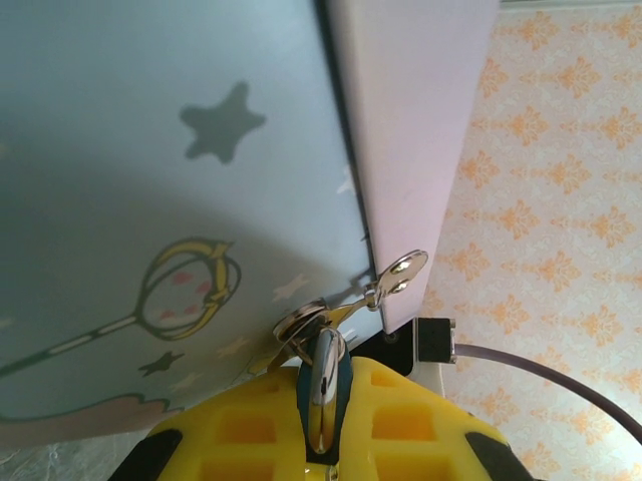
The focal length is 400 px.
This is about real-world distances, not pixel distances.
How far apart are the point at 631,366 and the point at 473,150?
37.8cm

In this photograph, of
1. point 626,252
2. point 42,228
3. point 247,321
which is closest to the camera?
point 42,228

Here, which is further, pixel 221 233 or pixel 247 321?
pixel 247 321

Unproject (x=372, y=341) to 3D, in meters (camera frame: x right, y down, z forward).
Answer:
(0.029, 0.052, 0.205)

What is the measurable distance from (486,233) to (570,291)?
0.143 metres

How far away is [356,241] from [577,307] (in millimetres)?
625

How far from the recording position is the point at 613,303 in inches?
21.93

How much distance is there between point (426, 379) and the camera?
19.7 centimetres

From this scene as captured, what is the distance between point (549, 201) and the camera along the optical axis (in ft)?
1.901

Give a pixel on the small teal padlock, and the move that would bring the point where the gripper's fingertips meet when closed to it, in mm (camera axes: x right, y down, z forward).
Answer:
(344, 386), offset (4, -6, -15)

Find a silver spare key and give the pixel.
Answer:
(399,276)

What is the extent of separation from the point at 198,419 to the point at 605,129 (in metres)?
0.688

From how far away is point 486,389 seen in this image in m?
0.596

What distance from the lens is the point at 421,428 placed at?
0.227 ft

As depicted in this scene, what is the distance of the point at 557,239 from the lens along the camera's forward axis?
576mm

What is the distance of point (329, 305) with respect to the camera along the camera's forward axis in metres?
0.089

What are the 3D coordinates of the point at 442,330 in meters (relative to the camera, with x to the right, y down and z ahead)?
(0.066, 0.046, 0.205)

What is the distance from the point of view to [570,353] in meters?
0.569

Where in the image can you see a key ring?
(301,323)

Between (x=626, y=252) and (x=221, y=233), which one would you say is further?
(x=626, y=252)
